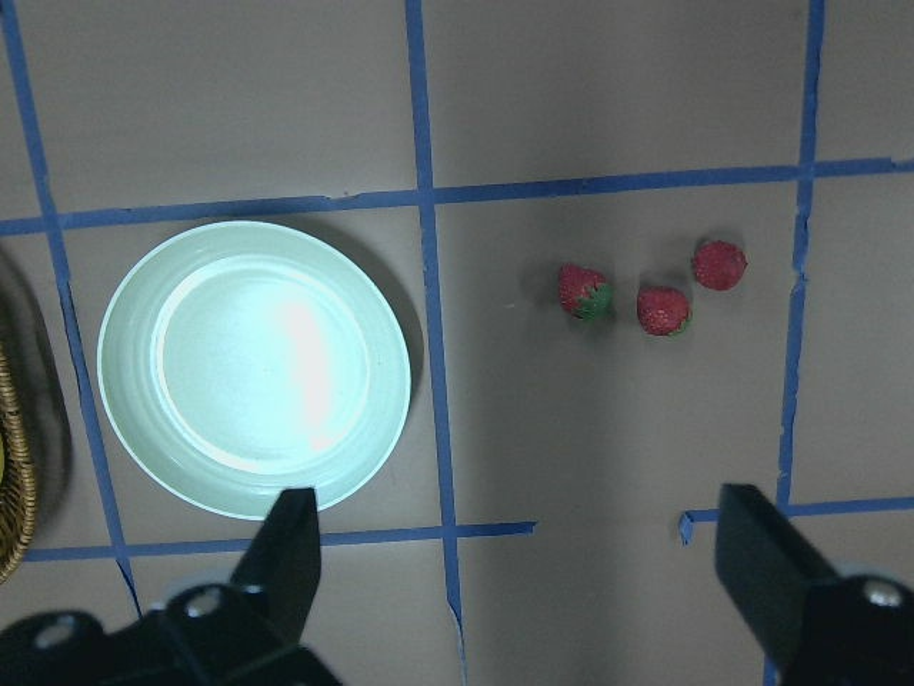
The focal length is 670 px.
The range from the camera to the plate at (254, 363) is 44.4 centimeters.
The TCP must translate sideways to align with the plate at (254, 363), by 15.9 centimeters left.
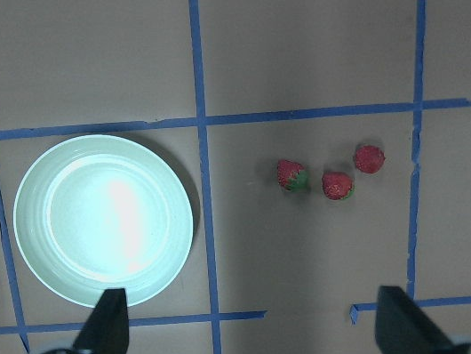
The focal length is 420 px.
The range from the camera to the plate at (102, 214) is 47.8 centimeters.
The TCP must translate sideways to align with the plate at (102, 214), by 15.5 centimeters left.
